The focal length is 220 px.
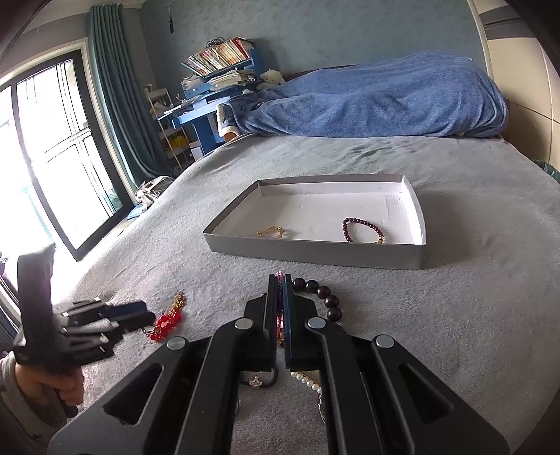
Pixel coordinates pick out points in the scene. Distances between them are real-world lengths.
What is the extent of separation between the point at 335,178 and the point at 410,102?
2.167ft

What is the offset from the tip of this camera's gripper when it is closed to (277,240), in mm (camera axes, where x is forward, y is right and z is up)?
(121, -1, 24)

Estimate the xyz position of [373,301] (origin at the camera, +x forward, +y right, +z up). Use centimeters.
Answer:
(19.3, 9.7, -7.2)

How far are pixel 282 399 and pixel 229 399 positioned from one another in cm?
12.9

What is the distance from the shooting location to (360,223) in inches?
11.61

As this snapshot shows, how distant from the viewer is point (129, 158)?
1.547m

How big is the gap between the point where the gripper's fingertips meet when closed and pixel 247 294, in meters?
0.126

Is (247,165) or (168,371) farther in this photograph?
(247,165)

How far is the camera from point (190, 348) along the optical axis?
0.066m

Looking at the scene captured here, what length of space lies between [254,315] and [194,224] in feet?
1.248

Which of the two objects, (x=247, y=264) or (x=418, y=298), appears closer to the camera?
(x=418, y=298)

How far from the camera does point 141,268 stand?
34.0 centimetres

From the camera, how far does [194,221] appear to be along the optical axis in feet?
1.453

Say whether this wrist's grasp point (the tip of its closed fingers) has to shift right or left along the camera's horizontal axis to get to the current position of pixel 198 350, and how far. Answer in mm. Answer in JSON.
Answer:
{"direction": "left", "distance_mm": 31}

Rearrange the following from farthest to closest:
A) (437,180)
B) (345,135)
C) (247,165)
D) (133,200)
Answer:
(133,200) → (345,135) → (247,165) → (437,180)

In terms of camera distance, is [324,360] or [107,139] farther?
[107,139]

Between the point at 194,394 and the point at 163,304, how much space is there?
0.260 metres

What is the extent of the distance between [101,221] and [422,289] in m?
2.342

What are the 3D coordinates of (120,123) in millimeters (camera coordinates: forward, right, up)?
(1353, -1382, 940)

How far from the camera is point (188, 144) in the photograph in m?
2.021

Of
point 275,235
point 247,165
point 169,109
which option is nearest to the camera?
point 275,235

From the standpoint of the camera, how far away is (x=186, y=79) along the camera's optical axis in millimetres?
1450

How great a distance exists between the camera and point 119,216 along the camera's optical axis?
1725mm

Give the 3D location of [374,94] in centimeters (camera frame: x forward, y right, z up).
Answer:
(70.5, 40.7, 56.8)

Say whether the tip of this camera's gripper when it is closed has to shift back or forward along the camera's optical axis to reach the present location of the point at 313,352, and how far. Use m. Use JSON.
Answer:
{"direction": "back", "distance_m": 0.061}

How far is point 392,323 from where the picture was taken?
16.6 centimetres

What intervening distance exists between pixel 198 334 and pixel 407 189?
14.06 inches
